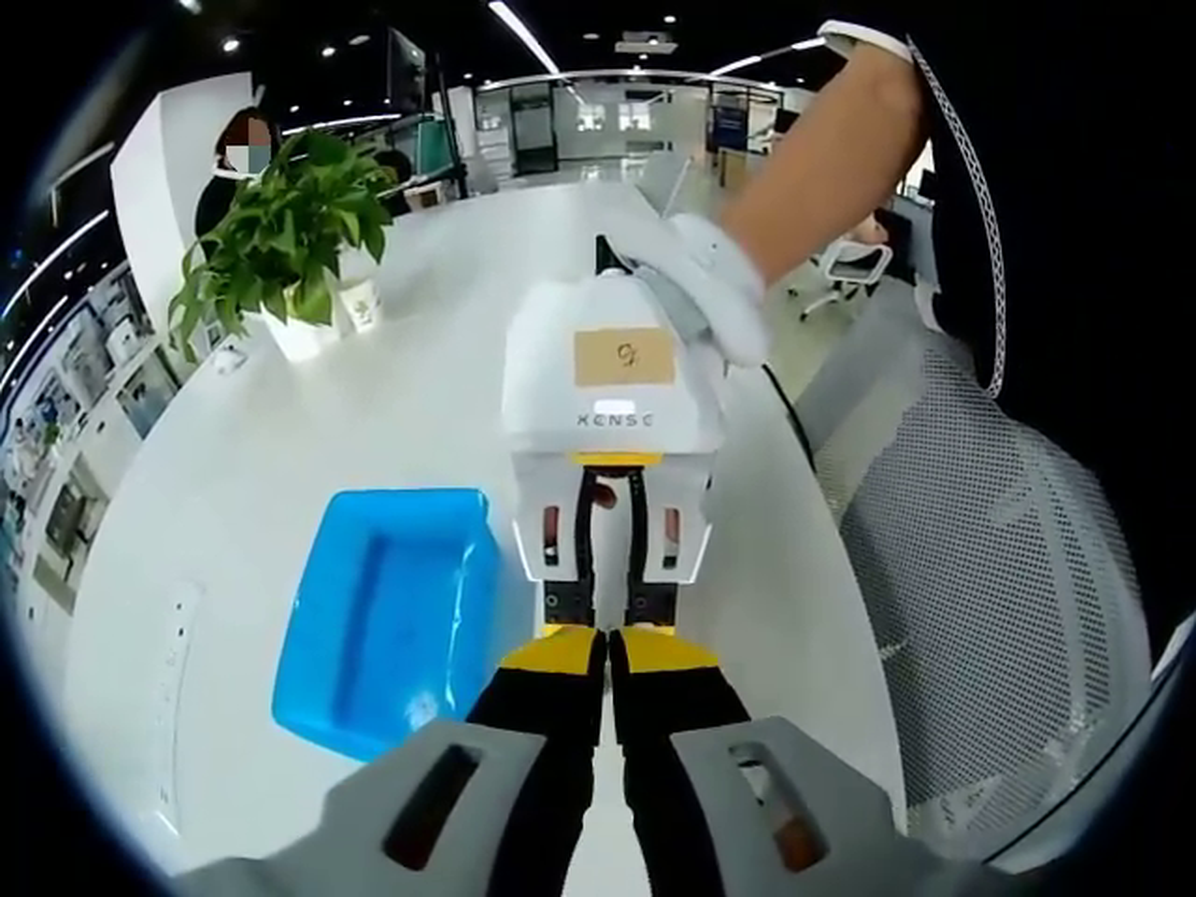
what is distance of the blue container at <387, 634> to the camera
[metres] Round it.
0.21 metres
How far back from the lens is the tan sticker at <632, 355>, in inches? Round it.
4 inches
